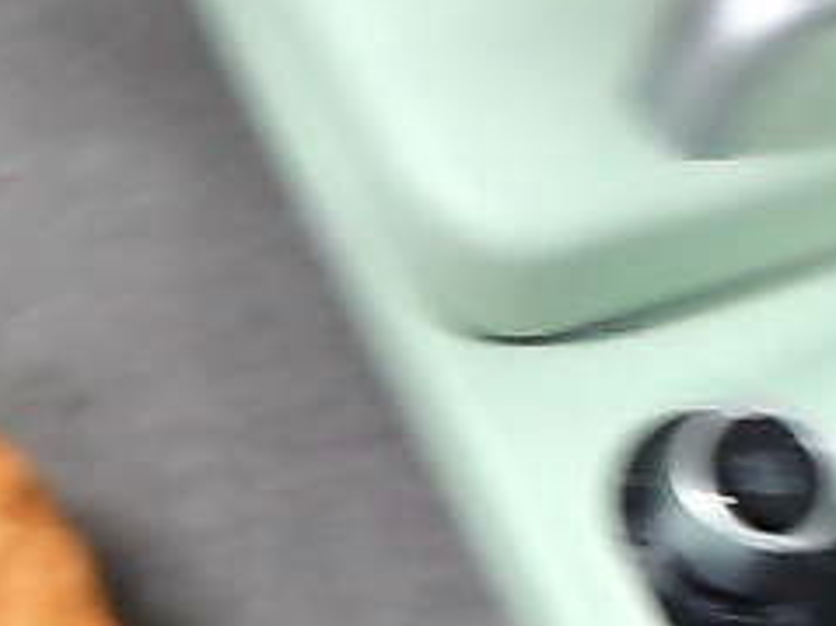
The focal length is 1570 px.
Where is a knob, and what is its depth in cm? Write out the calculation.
Pixel: (743, 515)
Edge pixels: (743, 599), (756, 414)
Size in pixels = √((756 - 743)² + (599 - 414)²) = 185 px
True size ≈ 3.6 cm
Depth = focal length × true size / size in pixels = 1570 × 3.6 / 185 = 30.6 cm
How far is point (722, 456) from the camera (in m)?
0.299
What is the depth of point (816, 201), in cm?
32.7
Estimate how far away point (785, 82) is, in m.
0.322
